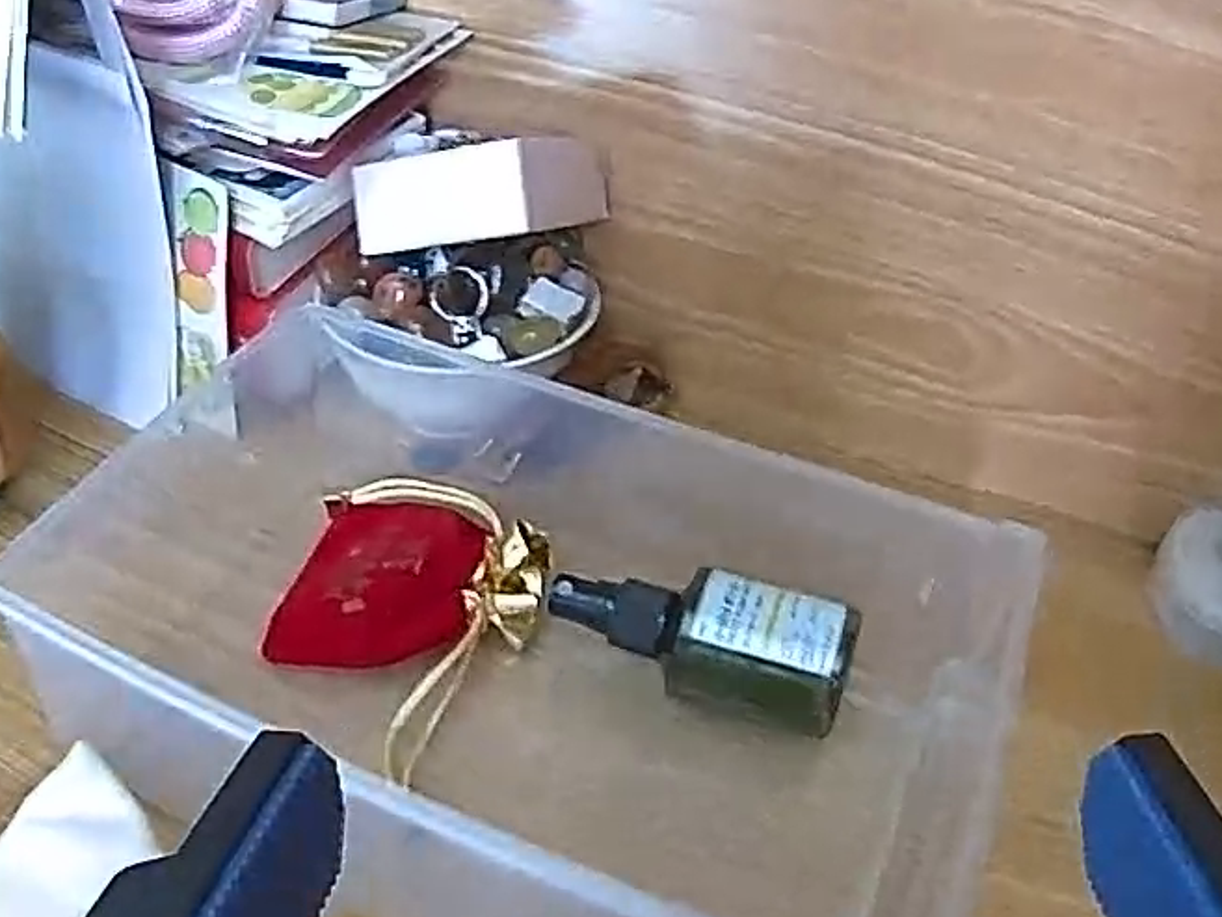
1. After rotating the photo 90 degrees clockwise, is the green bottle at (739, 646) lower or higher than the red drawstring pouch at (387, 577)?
lower
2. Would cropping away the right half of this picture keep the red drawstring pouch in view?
yes
